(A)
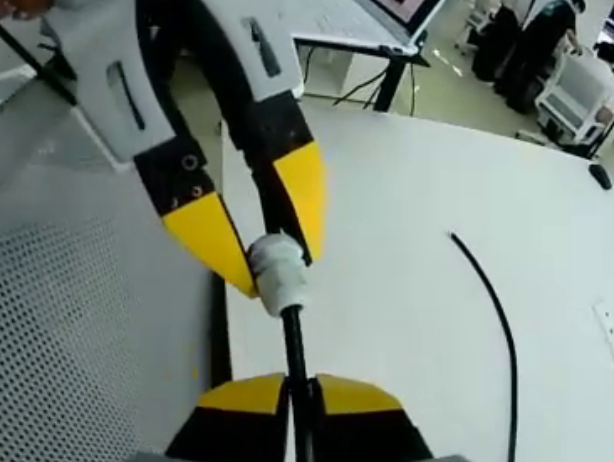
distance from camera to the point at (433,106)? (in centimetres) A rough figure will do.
243 centimetres
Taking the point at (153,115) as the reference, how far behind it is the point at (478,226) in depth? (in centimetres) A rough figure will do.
39 centimetres
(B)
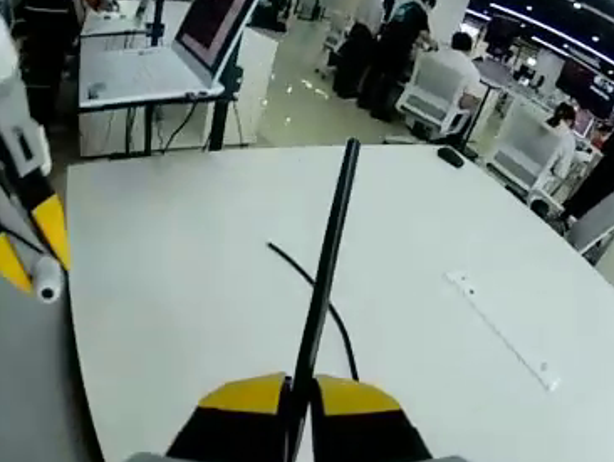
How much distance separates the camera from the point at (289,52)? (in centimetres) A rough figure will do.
476 centimetres
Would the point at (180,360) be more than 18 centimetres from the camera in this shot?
Yes
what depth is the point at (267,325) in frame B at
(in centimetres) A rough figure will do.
43 centimetres
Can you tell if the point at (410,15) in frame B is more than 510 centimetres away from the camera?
No
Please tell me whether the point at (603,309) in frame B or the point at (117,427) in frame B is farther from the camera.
The point at (603,309) in frame B
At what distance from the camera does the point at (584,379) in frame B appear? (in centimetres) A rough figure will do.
46 centimetres
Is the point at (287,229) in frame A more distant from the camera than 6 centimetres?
Yes
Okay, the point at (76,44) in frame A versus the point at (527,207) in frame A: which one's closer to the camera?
The point at (76,44) in frame A
